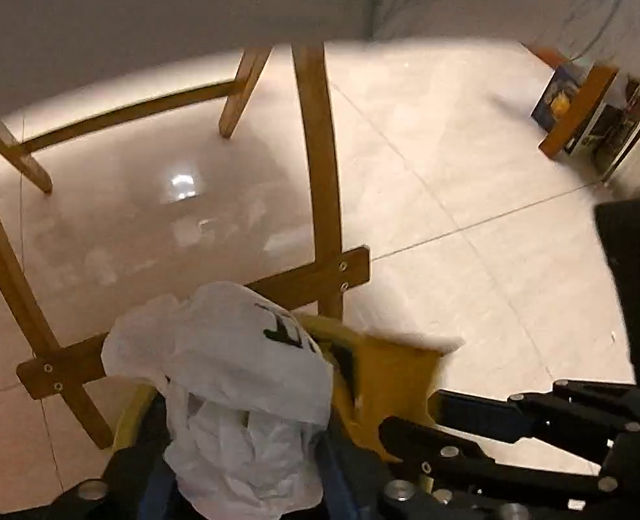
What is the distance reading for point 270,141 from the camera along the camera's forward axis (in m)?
0.86

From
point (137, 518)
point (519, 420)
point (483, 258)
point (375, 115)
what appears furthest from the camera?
point (375, 115)

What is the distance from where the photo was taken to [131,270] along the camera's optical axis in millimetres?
620

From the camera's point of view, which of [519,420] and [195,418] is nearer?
[195,418]

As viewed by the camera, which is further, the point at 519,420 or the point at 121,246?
the point at 121,246

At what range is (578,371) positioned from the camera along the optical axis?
65.7 cm

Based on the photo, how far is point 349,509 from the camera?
0.07 meters

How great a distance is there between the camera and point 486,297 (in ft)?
2.32

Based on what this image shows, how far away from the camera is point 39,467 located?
40.0 cm

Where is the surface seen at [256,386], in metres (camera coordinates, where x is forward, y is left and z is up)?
(0.101, 0.017, -0.034)

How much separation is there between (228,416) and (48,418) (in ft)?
1.76

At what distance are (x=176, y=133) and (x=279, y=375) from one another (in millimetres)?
856

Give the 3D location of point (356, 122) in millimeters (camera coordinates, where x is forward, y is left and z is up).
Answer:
(943, -98, 339)

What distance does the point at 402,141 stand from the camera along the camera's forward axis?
933 millimetres

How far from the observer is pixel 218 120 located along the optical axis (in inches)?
34.57

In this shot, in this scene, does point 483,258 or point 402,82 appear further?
point 402,82

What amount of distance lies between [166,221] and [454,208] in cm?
59.3

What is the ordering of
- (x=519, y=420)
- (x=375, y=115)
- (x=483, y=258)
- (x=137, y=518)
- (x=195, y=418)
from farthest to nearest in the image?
(x=375, y=115), (x=483, y=258), (x=519, y=420), (x=195, y=418), (x=137, y=518)

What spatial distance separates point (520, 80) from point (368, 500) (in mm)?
1814

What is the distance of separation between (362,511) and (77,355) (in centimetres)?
38.5

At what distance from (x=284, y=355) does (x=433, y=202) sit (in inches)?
30.60

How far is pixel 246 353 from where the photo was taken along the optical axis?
104mm

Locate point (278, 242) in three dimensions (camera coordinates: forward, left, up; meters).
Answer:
(0.706, 0.074, 0.032)
